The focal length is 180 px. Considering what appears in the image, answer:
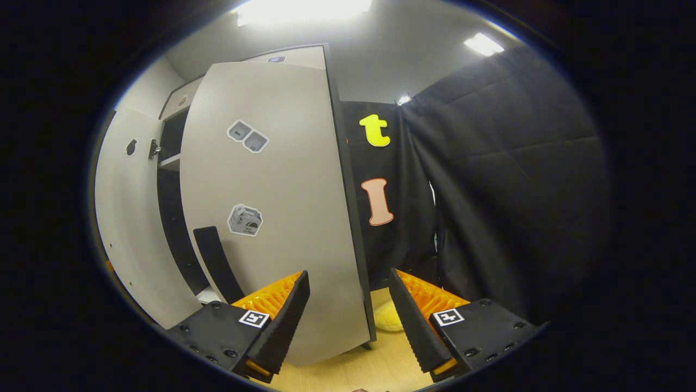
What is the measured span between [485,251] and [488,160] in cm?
51.0

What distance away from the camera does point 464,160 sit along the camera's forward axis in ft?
2.398

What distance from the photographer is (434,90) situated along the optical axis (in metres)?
0.767

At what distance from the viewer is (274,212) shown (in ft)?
0.787

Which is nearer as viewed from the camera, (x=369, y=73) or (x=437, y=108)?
(x=437, y=108)

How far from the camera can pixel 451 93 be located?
66.3cm

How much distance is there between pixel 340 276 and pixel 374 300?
66.7 centimetres

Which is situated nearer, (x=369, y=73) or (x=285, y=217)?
(x=285, y=217)

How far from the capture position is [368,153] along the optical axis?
3.440 ft

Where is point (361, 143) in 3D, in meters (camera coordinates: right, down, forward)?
(0.081, -0.402, 1.035)

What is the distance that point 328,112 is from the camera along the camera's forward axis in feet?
0.888

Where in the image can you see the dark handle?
(217,264)

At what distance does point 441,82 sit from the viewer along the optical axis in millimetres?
691

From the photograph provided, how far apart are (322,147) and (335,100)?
11.4 cm

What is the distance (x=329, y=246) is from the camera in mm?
271

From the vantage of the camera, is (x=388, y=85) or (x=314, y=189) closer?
(x=314, y=189)

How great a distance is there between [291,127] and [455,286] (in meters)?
1.173

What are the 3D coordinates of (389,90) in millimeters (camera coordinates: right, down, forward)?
(335, -1039, 1151)
